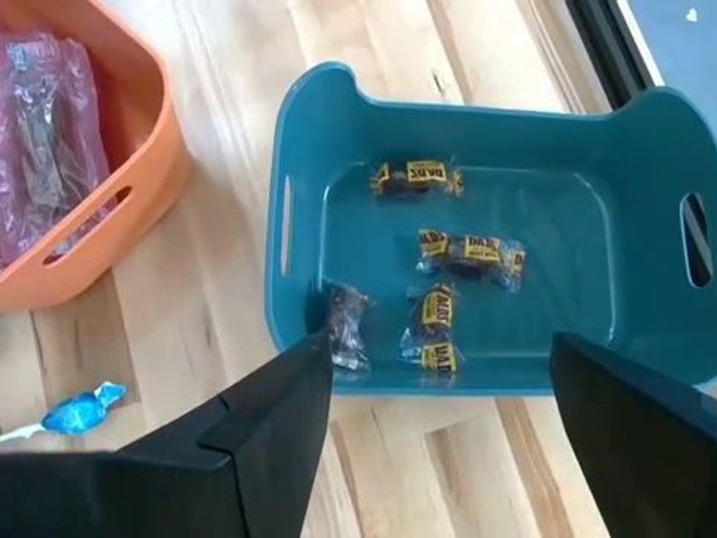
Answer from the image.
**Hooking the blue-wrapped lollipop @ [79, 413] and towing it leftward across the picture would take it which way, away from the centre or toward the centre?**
away from the centre

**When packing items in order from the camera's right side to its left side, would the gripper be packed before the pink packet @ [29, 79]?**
yes

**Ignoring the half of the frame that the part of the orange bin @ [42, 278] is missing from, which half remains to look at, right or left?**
left

